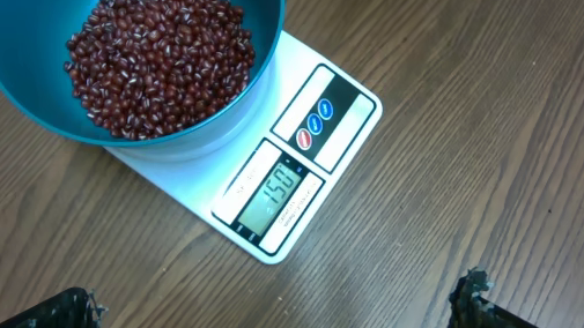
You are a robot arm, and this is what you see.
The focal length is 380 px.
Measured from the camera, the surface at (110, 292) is 10.4 inches away.
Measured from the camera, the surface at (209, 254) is 10.8 inches away.
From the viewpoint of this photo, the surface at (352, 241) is 11.1 inches away.
